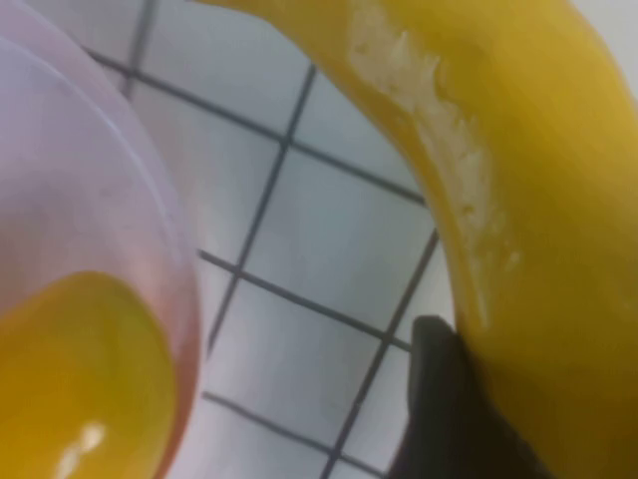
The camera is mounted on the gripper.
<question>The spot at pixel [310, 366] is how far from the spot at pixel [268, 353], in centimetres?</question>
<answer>roughly 1.4 centimeters</answer>
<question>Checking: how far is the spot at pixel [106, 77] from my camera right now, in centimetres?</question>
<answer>18.1 centimeters, roughly.</answer>
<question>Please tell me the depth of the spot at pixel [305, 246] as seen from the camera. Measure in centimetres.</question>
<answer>About 18.1 centimeters.</answer>
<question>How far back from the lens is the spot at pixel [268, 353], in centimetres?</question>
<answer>The depth is 18.9 centimeters.</answer>
